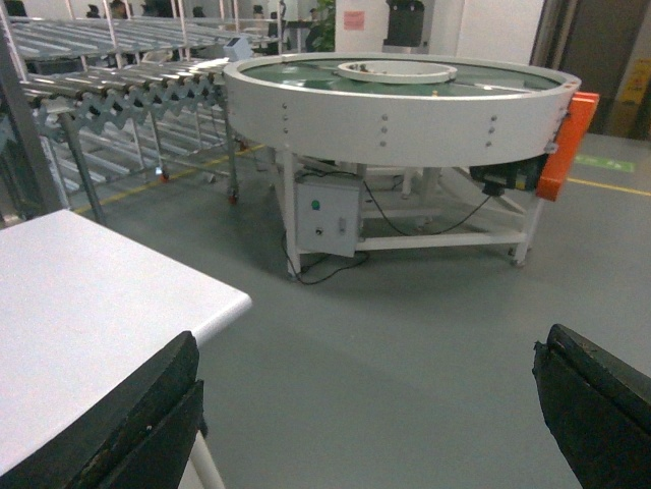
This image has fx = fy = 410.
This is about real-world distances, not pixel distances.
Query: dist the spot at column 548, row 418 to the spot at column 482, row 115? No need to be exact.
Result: About 1505 mm apart.
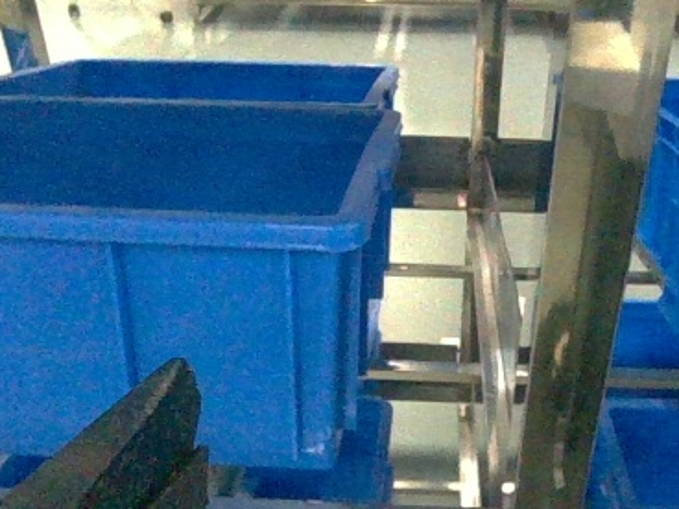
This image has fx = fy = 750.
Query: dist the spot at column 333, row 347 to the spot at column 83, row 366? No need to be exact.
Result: About 150 mm apart.
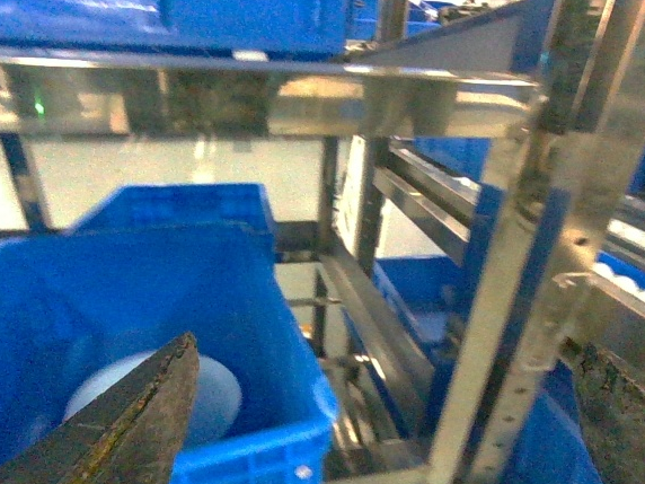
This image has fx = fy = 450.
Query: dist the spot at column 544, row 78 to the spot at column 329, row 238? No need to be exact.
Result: About 841 mm apart.
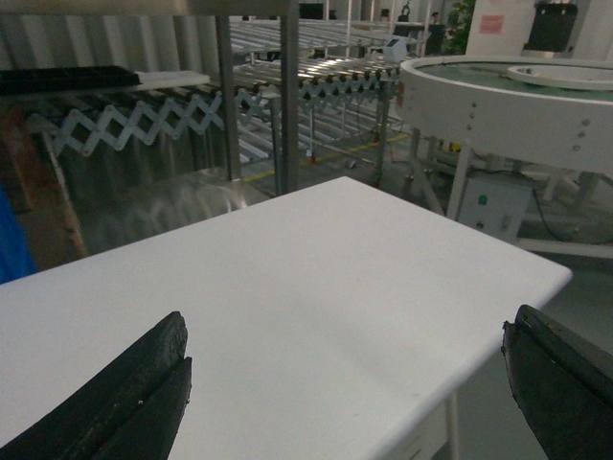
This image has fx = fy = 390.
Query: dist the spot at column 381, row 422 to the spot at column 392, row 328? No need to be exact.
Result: About 131 mm apart.
